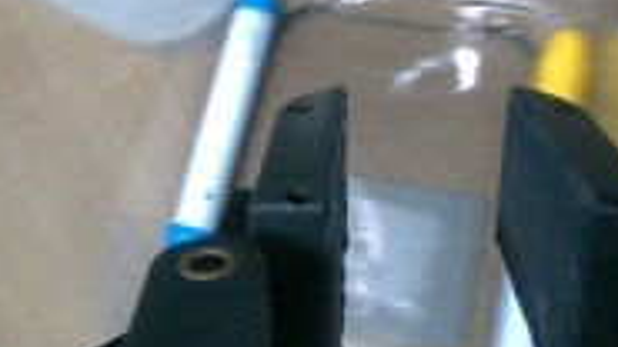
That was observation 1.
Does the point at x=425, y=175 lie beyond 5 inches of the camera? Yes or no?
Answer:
Yes.
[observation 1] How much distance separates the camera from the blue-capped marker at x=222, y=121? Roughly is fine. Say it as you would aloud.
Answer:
Ten inches.
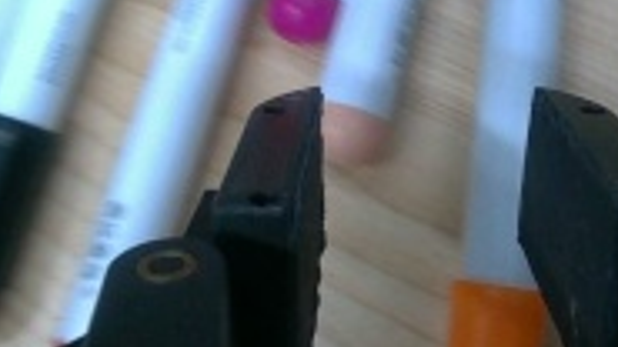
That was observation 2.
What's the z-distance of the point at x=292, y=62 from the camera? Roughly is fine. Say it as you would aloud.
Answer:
Six inches.
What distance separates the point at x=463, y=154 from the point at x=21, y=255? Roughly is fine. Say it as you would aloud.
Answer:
Four inches.
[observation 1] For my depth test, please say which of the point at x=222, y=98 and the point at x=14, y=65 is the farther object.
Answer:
The point at x=14, y=65.
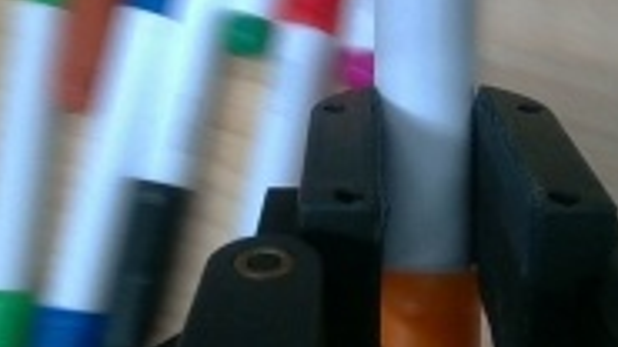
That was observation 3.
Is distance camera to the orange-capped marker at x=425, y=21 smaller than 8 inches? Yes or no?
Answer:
Yes.
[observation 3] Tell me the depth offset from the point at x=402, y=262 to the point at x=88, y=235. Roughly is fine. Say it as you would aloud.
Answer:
Four inches.
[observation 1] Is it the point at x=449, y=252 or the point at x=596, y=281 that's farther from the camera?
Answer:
The point at x=449, y=252.
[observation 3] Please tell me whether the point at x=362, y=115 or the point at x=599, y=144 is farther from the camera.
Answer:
The point at x=599, y=144.
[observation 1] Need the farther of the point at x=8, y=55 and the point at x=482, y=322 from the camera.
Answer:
The point at x=8, y=55.
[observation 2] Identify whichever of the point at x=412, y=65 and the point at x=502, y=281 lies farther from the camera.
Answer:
The point at x=412, y=65.
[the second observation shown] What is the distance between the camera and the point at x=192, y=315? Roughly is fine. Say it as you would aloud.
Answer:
Three inches.
